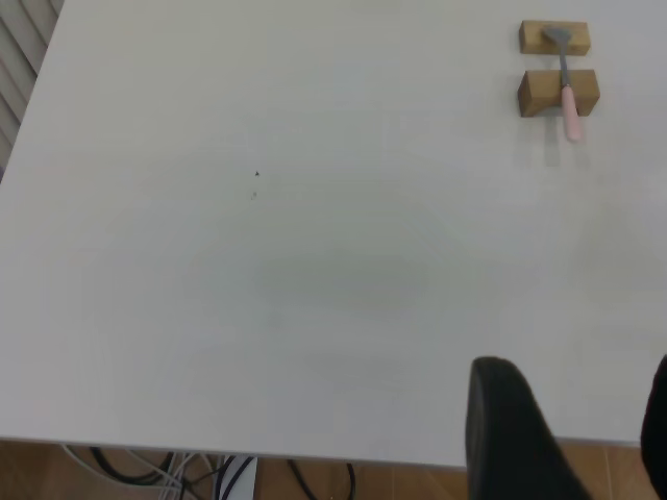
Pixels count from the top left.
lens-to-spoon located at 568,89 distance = 0.540 m
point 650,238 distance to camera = 0.528 m
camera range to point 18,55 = 0.650 m
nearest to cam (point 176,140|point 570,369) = Point 570,369
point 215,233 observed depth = 0.535 m
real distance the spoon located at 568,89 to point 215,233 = 0.320 m
